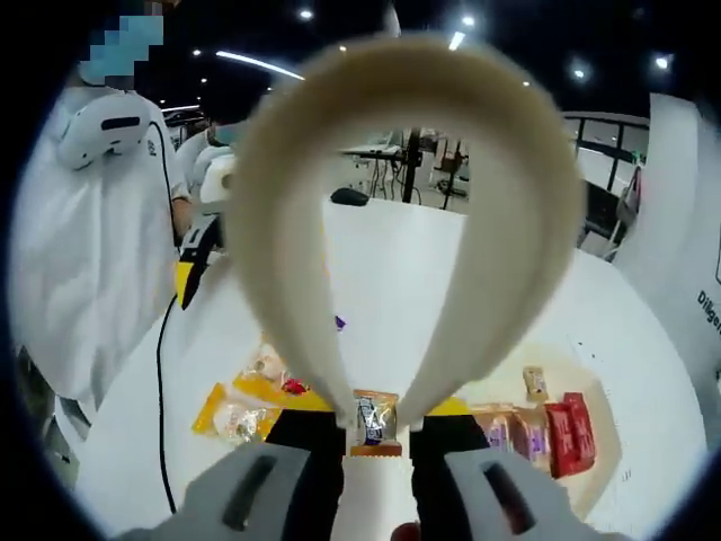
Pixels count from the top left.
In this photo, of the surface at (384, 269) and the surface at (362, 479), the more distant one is the surface at (384, 269).
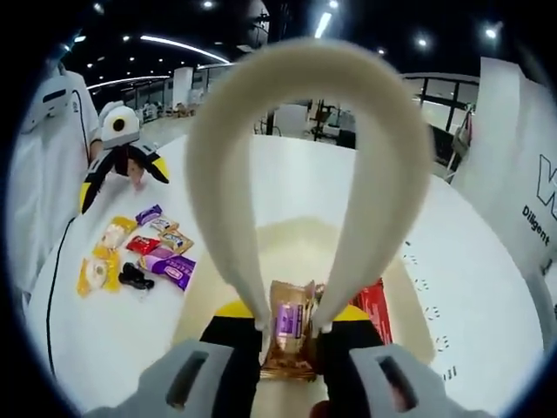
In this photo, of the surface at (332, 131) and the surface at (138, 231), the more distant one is the surface at (332, 131).
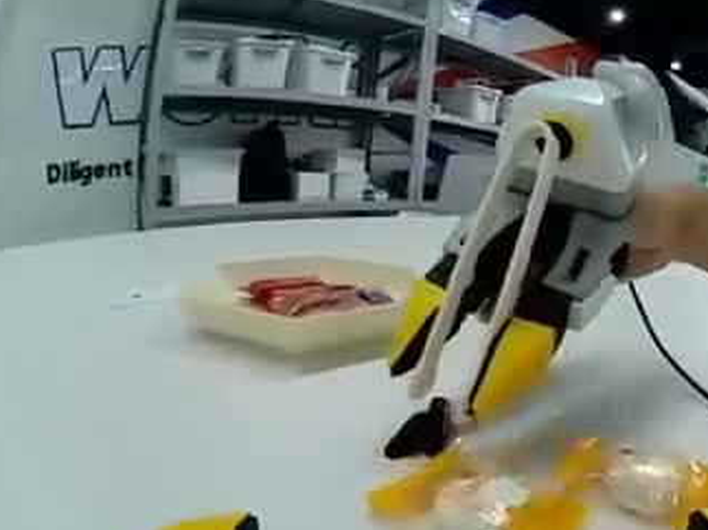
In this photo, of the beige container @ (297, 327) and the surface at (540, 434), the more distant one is the beige container @ (297, 327).
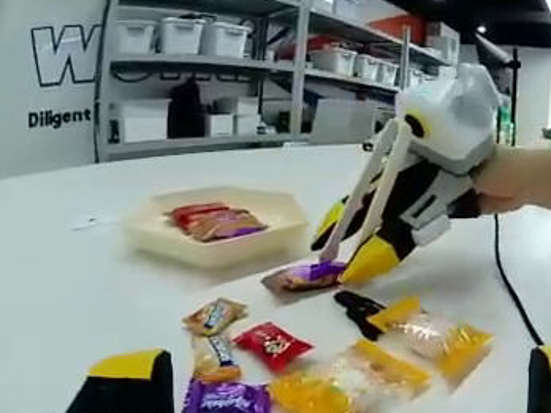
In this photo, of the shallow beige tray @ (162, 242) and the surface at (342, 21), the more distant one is the surface at (342, 21).
